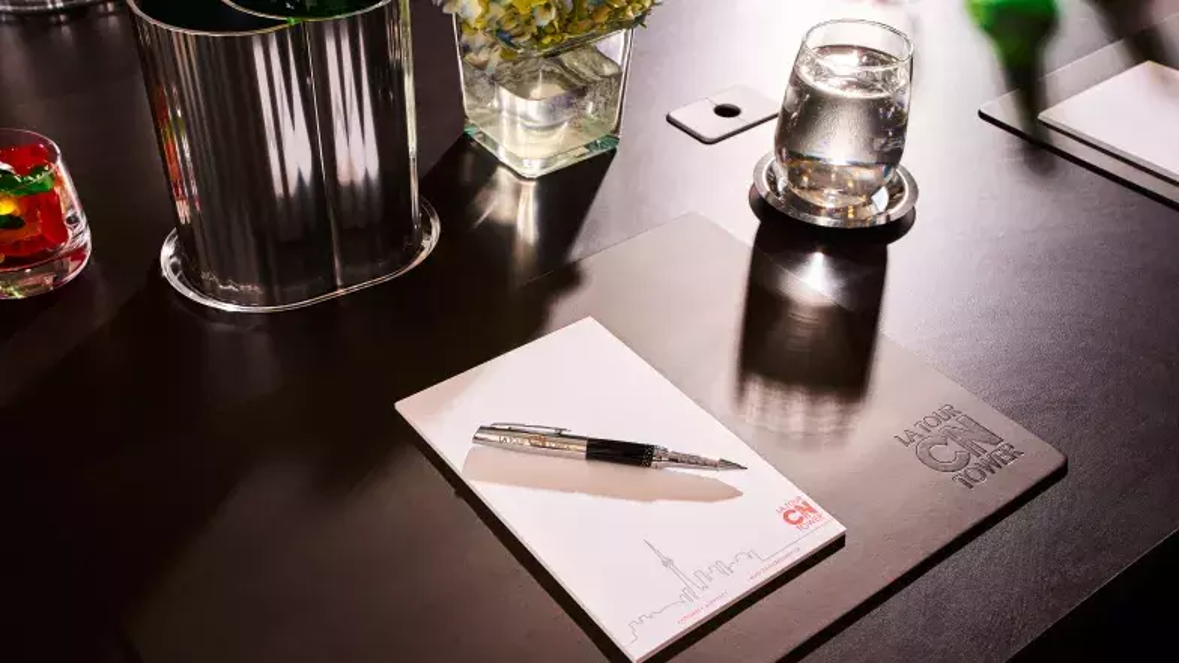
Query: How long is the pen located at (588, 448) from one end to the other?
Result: 13.7 cm
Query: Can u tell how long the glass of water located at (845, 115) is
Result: 11.6 cm
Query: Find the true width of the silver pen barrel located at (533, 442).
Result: 1.0 cm
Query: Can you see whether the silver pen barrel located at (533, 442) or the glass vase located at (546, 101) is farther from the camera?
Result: the glass vase
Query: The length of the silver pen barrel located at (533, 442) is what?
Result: 5.8 cm
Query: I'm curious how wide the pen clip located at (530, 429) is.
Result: 0.4 cm
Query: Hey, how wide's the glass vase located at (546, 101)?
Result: 10.2 cm
